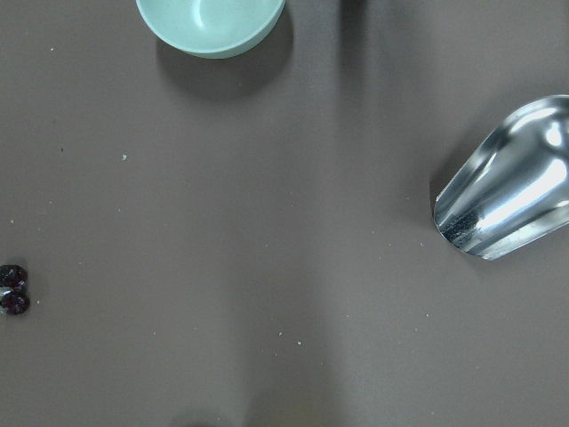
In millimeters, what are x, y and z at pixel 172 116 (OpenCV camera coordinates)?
(-110, -93, 400)

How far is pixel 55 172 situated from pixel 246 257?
21.5cm

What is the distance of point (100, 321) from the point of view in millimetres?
406

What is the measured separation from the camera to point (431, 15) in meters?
0.369

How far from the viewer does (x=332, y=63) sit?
0.380 meters

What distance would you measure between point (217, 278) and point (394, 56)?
26.2cm

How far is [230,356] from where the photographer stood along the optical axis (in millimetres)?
388

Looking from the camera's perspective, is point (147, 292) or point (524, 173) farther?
point (147, 292)

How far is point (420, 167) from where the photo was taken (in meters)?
0.367

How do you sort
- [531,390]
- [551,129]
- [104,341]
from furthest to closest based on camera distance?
[104,341] > [531,390] > [551,129]

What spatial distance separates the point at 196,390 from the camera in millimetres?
392

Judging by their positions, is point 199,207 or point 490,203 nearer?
point 490,203

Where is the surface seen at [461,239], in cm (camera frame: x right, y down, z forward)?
(15.0, 2.3, 34.9)

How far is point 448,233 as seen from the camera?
35.3cm

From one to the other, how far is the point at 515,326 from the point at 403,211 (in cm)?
13.7

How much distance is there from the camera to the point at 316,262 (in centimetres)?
37.8

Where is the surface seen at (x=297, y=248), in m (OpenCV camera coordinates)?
(0.011, 0.034, 0.381)

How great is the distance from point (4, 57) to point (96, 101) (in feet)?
0.384

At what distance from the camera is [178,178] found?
0.398 m

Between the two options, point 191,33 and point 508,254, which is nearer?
point 508,254

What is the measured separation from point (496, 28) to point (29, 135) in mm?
459

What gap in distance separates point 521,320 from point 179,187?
331 millimetres

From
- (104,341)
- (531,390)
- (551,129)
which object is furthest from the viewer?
(104,341)
